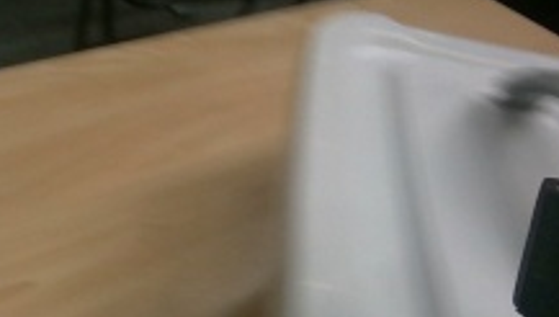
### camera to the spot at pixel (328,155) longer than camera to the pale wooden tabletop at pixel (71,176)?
no

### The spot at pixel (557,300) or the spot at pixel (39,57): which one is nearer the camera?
the spot at pixel (557,300)

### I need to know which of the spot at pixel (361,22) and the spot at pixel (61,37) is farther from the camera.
the spot at pixel (61,37)

